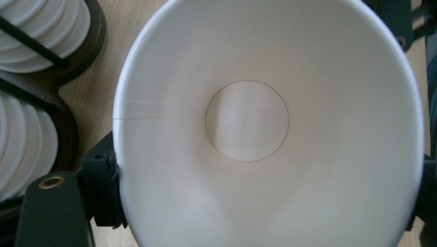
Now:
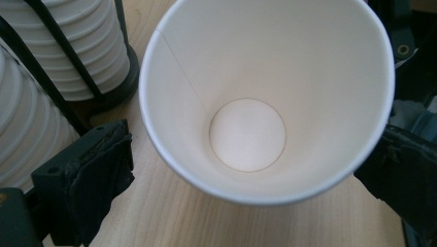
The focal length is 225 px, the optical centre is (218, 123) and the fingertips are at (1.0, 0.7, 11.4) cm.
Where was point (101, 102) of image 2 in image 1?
[65, 68]
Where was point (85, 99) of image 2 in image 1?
[42, 68]
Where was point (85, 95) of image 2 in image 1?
[40, 63]
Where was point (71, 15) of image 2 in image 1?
out of view
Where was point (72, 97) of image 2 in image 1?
[25, 68]
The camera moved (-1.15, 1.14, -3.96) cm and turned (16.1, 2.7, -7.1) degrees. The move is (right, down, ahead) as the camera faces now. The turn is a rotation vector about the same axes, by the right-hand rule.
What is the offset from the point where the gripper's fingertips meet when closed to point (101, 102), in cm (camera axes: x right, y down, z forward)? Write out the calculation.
In image 1: (65, 68)
Lens distortion: small
Corrected for the turn = (65, 68) rotated by (-16.1, -2.7, 7.1) degrees = (60, 113)
Parallax in x = 60 - 101 = -41 px
Pixels from centre = 60 - 218 = -158 px
Depth = (focal length * move right - pixels from centre * move ahead) / parallax = (225 * (-1.15) - (-158) * (-3.96)) / (-41) = (-258.75 - 625.68) / (-41) = -884.43 / (-41) = 21.6 cm
Right of the camera = (x - centre x) * depth / focal length = (101 - 218) * 21.6 / 225 = -11.2 cm
Down from the camera = (y - centre y) * depth / focal length = (102 - 123) * 21.6 / 225 = -2.0 cm
From the fingertips = (right, down, depth) - fingertips = (-11.2, -2.0, 21.6) - (1.0, 0.7, 11.4) = (-12.2, -2.7, 10.2) cm
Between the fingers? no
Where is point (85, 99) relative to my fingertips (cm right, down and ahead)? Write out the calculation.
In image 1: (42, 68)
Lens distortion: small
Corrected for the turn = (42, 68) rotated by (-16.1, -2.7, 7.1) degrees = (37, 110)
Parallax in x = 37 - 85 = -48 px
Pixels from centre = 37 - 218 = -181 px
Depth = (focal length * move right - pixels from centre * move ahead) / parallax = (225 * (-1.15) - (-181) * (-3.96)) / (-48) = (-258.75 - 716.76) / (-48) = -975.51 / (-48) = 20.3 cm
Right of the camera ~ -12.2 cm
Down from the camera ~ -2.2 cm
From the fingertips = (right, down, depth) - fingertips = (-12.2, -2.2, 20.3) - (1.0, 0.7, 11.4) = (-13.2, -2.9, 8.9) cm
Between the fingers? no
